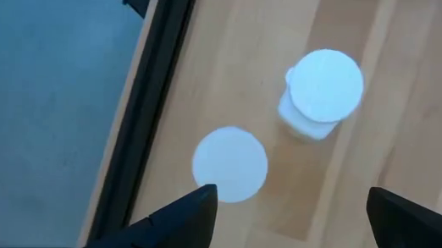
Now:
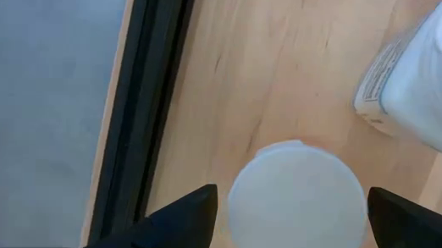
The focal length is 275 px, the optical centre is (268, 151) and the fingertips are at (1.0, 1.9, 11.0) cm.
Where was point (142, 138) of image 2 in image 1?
[138, 147]
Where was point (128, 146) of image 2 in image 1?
[127, 153]
